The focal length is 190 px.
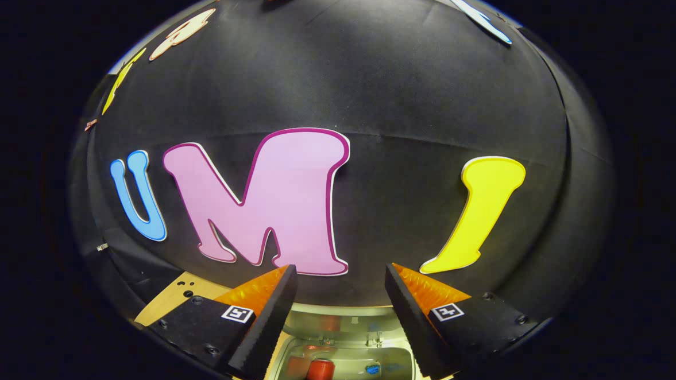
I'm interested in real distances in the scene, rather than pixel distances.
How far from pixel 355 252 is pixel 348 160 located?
179 mm

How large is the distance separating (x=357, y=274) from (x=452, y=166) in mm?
277

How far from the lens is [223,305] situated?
6.2 cm

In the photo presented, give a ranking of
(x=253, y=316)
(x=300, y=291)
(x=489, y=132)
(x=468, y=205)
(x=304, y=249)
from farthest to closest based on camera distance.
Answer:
1. (x=300, y=291)
2. (x=304, y=249)
3. (x=468, y=205)
4. (x=489, y=132)
5. (x=253, y=316)

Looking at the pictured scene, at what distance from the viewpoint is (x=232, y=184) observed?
252 mm

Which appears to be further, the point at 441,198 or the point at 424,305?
the point at 441,198

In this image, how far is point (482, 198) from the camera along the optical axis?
23.6 centimetres

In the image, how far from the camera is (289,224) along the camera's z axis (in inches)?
10.87

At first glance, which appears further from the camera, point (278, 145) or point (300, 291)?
point (300, 291)

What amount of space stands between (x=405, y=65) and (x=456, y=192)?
21.8 centimetres

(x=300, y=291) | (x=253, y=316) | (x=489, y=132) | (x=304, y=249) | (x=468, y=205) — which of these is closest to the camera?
(x=253, y=316)

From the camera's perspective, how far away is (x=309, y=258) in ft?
1.01

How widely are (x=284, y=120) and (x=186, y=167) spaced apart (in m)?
0.20

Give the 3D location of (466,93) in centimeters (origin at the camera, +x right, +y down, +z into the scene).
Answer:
(18.1, -15.5, 17.8)

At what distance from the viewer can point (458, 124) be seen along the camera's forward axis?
19.9cm

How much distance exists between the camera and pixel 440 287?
88 millimetres

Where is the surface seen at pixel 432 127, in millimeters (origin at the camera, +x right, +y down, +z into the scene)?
(122, -92, 206)

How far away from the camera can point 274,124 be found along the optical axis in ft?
0.71

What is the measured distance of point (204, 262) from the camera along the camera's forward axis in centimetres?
36.5

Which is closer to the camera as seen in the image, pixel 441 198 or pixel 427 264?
pixel 441 198

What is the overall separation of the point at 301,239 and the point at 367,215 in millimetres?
114

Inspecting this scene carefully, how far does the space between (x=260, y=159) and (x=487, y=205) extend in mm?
372

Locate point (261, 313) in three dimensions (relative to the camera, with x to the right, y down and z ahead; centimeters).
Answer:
(-3.9, 7.1, 6.8)
